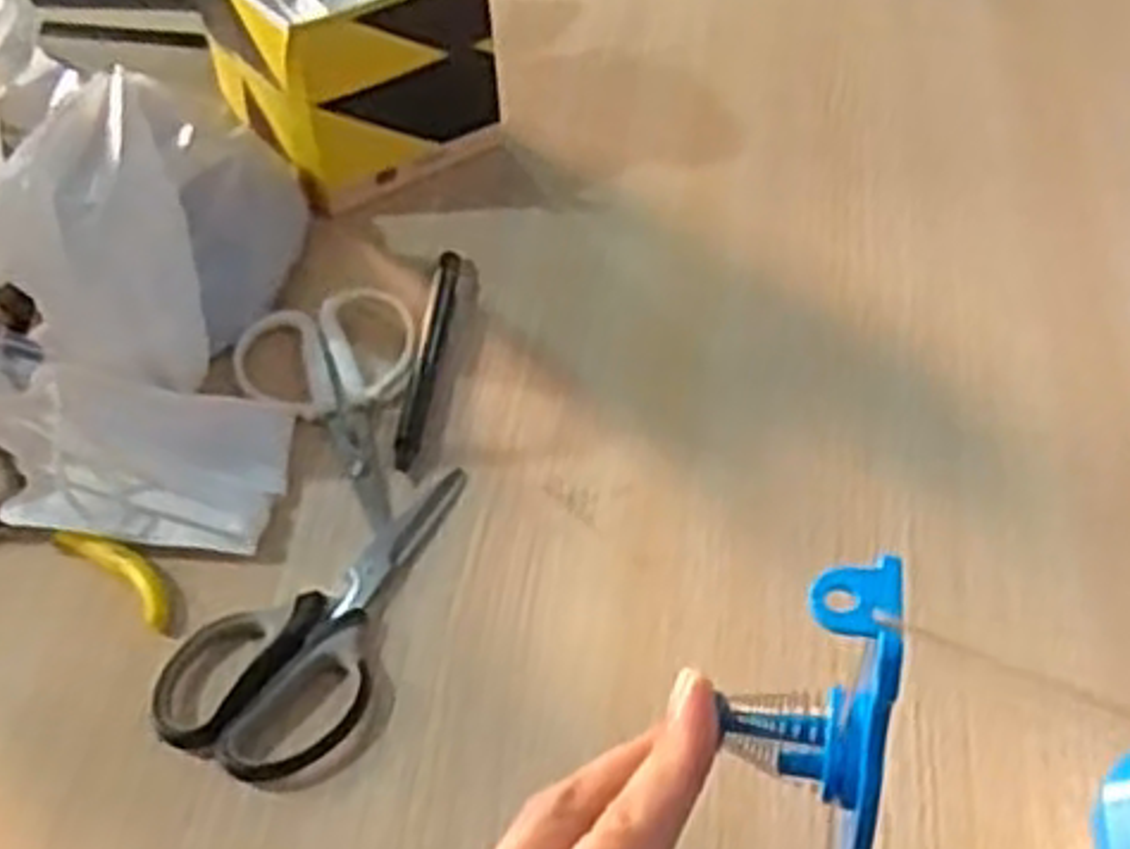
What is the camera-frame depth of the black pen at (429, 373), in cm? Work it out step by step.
Edge pixels: (454, 251), (400, 472)
Actual size across the line of sight ~ 9.6 cm
Apparent size = sqrt((454 - 400)**2 + (472 - 251)**2) = 228 px
Focal length ~ 1420 px
Distance = focal length * actual size / apparent size = 1420 * 9.6 / 228 = 59.8 cm
